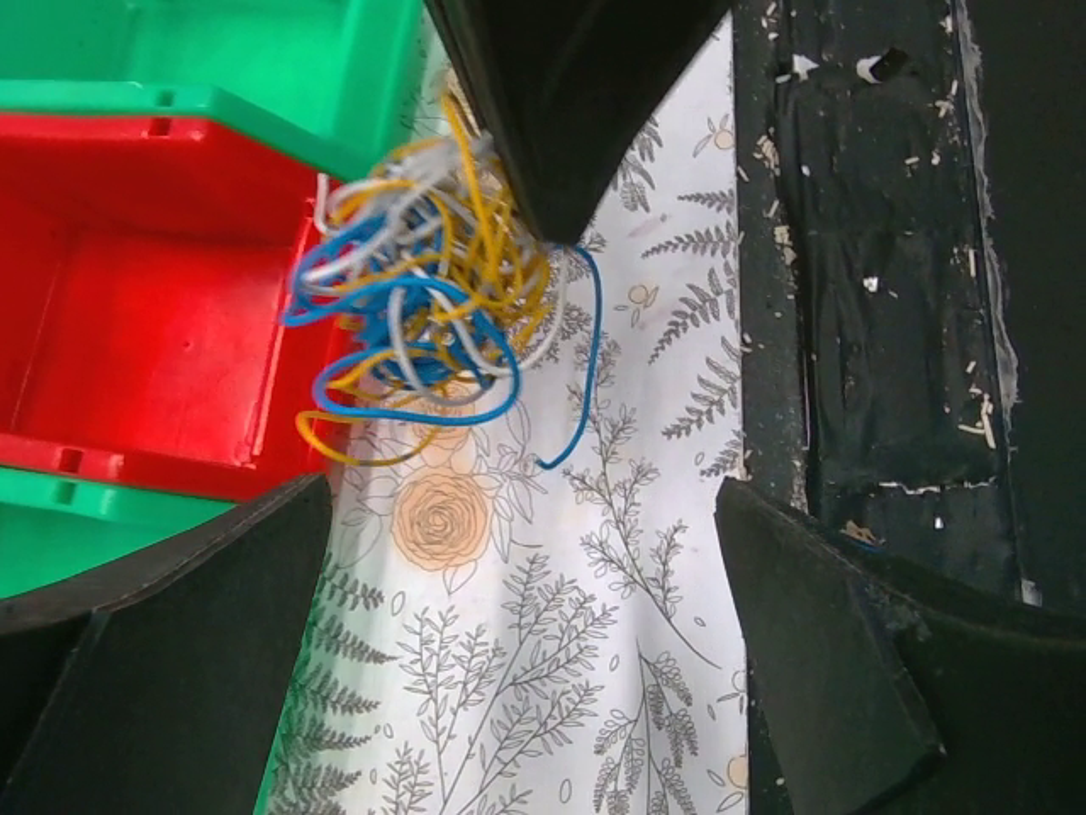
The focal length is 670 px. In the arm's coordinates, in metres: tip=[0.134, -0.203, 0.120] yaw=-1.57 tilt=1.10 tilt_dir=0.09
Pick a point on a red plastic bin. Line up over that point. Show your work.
Red plastic bin: at (156, 233)
Spot straight below the gripper: (575, 520)
Gap right in the picture ≈ -0.189 m
Gap up in the picture ≈ 0.130 m
Picture right, in the arm's axes = (cos(yaw), sin(yaw)) = (cos(-1.57), sin(-1.57)) = (0.001, -1.000)
Picture up, in the arm's axes = (-sin(yaw), cos(yaw)) = (1.000, 0.001)
Move = gap right × picture right + gap up × picture up = -0.189 × (0.001, -1.000) + 0.130 × (1.000, 0.001) = (0.130, 0.189) m
Target = tip + move = (0.134, -0.203) + (0.130, 0.189) = (0.264, -0.014) m
Length of the move = √(0.130² + 0.189²) = 0.229 m
Lined up already (within 0.02 m)? 0.229 ≥ 0.02, so no
